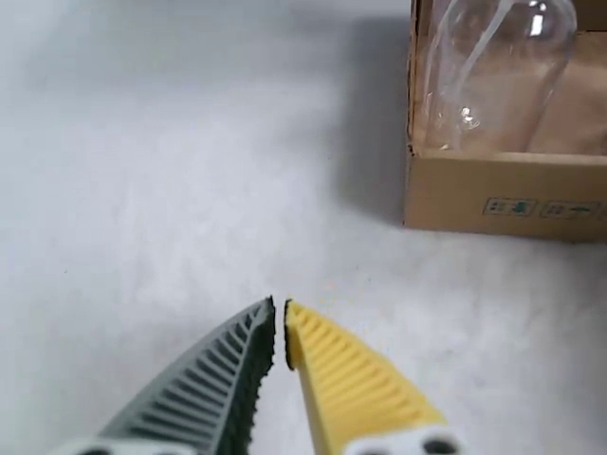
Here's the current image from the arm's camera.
Question: Quick one: depth of the box @ (493, 195)?
A) 7 inches
B) 12 inches
Answer: A)

Question: Which is the more distant of point (244, 319) and point (59, 183)?
A) point (244, 319)
B) point (59, 183)
Answer: B)

Question: What is the depth separation between point (483, 415) and point (222, 266), the farther of the two?
A) 2 inches
B) 1 inch
C) 5 inches
D) 3 inches
Answer: A)

Question: Distance between the box @ (493, 195) and point (244, 319) please
A) 4 inches
B) 3 inches
Answer: A)

Question: whats closer to the camera point (590, 360) or point (287, 207)
A) point (590, 360)
B) point (287, 207)
Answer: A)

